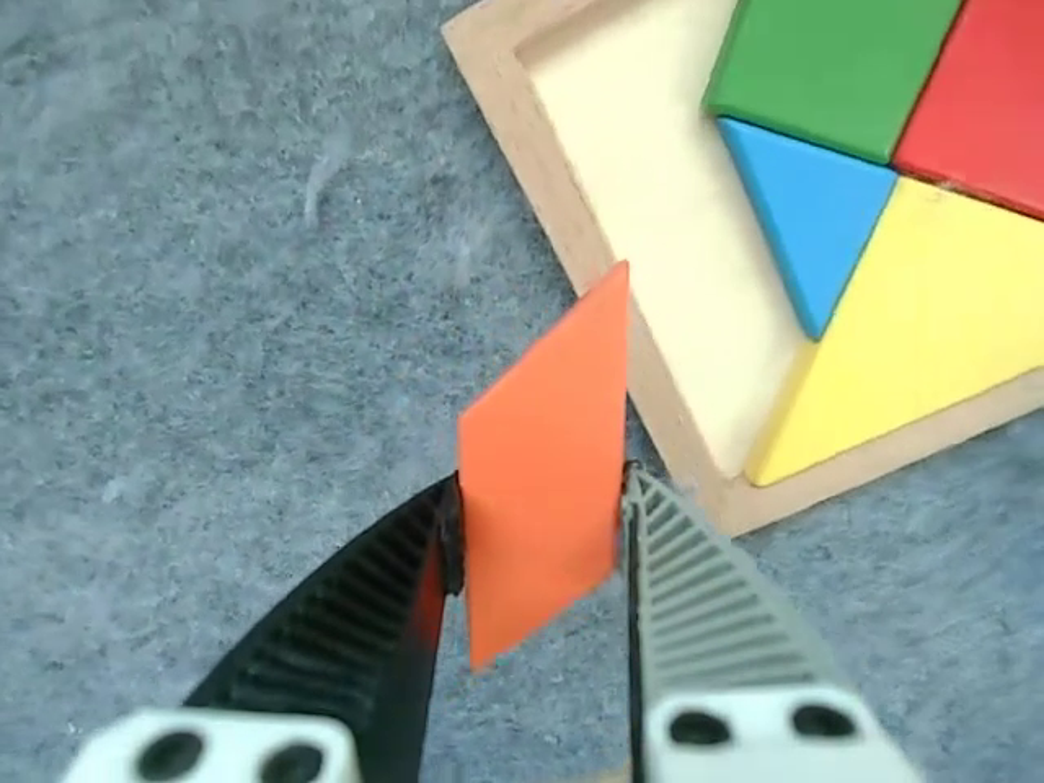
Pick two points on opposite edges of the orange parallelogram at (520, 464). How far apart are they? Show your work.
Physical size ≈ 2.8 cm
Edge pixels: (459, 463), (622, 467)
Apparent size = sqrt((622 - 459)^2 + (467 - 463)^2) = 163 px
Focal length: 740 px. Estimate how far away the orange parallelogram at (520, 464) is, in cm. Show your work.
Distance from the camera = focal length * physical size / apparent size = 740 * 2.8 / 163 = 12.7 cm
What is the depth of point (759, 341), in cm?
15.5
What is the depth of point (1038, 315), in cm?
14.4
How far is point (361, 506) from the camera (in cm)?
17.4
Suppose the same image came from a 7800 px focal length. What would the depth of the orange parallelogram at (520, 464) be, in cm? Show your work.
Distance from the camera = focal length * physical size / apparent size = 7800 * 2.8 / 163 = 134.0 cm
